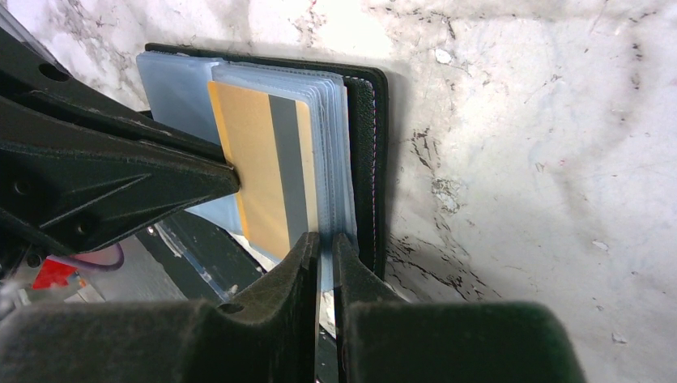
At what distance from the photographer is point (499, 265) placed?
0.111 meters

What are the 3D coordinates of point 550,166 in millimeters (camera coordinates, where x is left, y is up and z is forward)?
(-56, 7, 91)

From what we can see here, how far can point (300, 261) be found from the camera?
4.20 inches

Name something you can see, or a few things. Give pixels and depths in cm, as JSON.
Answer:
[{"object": "black cover", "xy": [369, 160], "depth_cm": 12.2}, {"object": "stacked sleeves", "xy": [334, 160], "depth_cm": 12.7}]

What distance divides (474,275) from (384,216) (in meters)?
0.037

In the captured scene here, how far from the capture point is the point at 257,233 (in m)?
0.177

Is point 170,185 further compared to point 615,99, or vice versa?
point 170,185

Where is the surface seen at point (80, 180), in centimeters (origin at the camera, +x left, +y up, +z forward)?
(10.1, 0.4, 13.6)

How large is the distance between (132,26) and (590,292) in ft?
0.872

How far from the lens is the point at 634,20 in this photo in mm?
72

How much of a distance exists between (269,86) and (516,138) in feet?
0.272

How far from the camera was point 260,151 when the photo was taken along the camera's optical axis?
14.5cm

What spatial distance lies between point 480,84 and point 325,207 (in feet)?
0.229

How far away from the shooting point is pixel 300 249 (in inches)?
4.65

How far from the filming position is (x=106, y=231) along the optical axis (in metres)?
0.159

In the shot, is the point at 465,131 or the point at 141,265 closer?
the point at 465,131

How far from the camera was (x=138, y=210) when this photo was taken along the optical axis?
0.159 m
